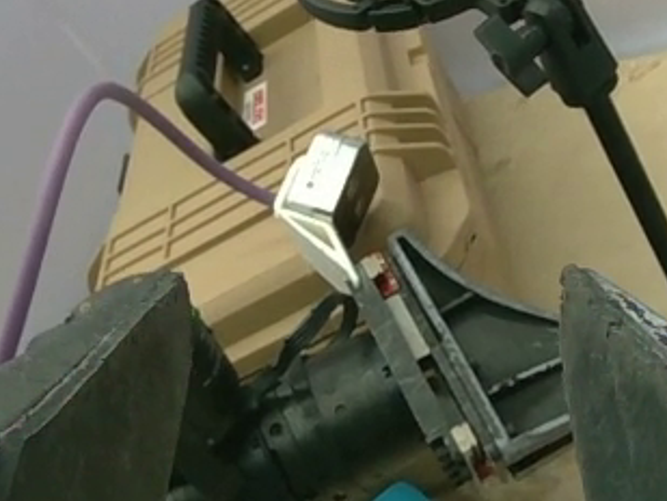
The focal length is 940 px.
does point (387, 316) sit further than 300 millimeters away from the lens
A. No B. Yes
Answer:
B
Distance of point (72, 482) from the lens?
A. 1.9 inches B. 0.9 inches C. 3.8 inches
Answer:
C
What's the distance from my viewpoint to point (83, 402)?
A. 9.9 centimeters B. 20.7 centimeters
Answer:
A
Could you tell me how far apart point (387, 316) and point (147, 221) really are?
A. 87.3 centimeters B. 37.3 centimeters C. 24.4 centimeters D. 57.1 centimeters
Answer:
C
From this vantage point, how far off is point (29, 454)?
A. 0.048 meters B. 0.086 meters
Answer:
B
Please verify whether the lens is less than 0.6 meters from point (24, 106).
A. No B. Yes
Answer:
A
